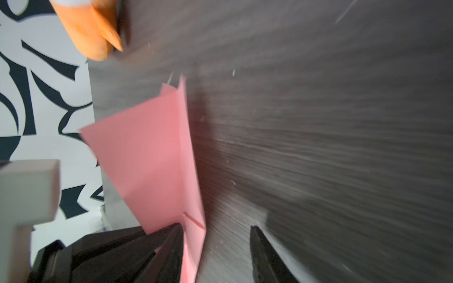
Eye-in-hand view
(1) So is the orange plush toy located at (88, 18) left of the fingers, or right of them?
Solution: left
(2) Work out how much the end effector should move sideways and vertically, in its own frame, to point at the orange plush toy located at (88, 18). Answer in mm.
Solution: 151 millimetres to the left; 128 millimetres up
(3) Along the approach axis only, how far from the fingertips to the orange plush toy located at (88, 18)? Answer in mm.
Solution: approximately 173 millimetres
